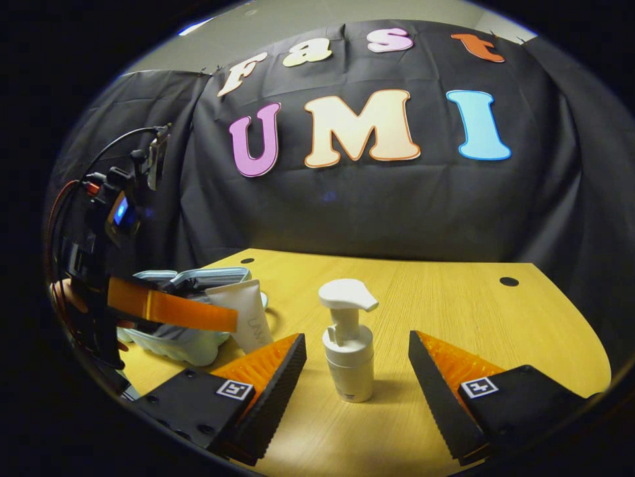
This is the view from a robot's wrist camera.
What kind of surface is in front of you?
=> A light wooden tabletop
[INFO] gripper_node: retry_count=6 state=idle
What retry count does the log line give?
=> 6
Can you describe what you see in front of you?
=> A white pump bottle stands on a light wooden table between my two black and orange gripper fingers. To the left, another gripper with an orange finger is by a white tube and a pale blue container. Behind the table hangs a black curtain with colourful letters on it.
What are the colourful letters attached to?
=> The letters are on the black curtain behind the table.
Relative to the camera, is the white pump bottle seen at x=348, y=348 nearer than the spot at x=479, y=371? Return a boolean.
=> False
